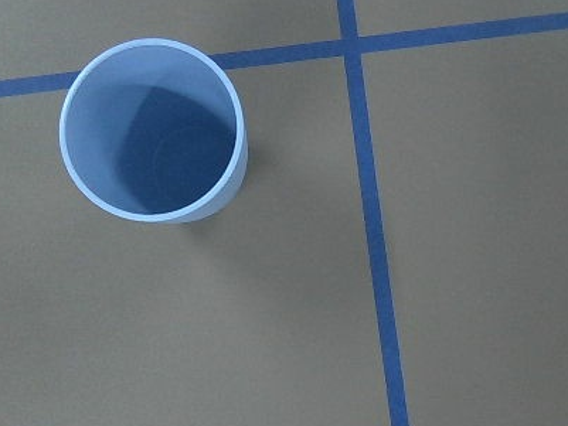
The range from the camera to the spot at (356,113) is 0.39m.
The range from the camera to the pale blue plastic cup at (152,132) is 0.37m.
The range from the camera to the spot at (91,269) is 0.39m.
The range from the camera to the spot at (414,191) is 0.39m.
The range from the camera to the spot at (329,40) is 0.39m.
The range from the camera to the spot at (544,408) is 0.37m.
